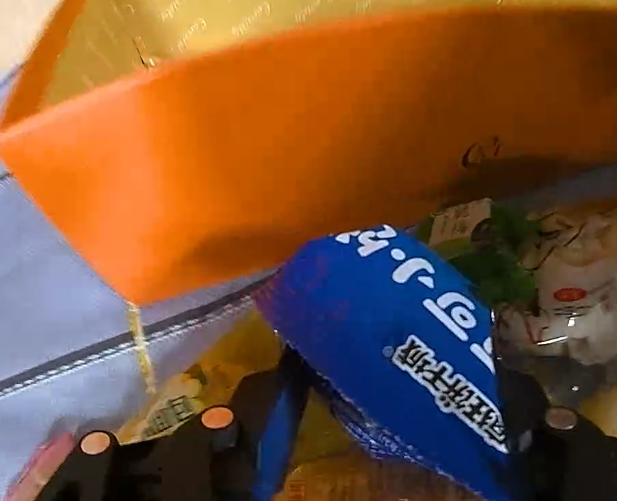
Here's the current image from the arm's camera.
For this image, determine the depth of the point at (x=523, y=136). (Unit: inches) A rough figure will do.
The camera is 6 inches from the point at (x=523, y=136).

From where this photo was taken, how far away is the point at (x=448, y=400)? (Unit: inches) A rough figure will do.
I'd say 3 inches.

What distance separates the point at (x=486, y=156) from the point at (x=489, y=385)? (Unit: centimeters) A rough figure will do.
Somewhere around 12 centimeters.

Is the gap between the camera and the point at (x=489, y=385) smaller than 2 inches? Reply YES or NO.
NO

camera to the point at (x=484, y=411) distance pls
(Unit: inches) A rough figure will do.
About 3 inches.

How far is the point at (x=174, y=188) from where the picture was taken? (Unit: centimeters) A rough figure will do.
14 centimeters.

